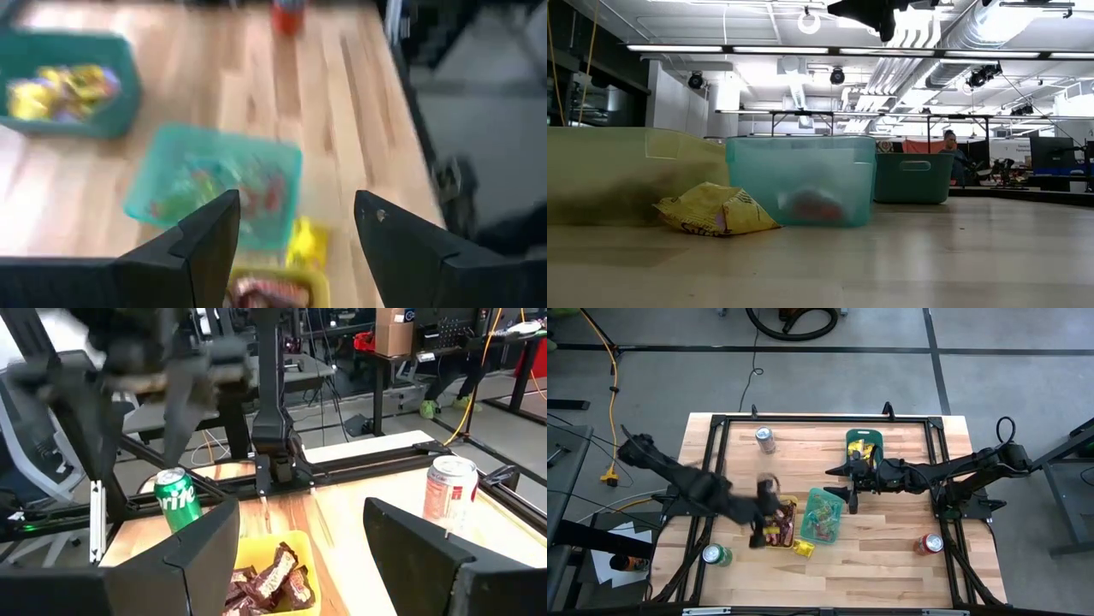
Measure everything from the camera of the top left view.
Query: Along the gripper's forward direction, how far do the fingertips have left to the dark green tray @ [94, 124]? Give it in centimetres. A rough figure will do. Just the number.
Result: 25
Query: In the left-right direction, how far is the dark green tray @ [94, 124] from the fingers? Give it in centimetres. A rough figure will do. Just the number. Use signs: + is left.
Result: 25
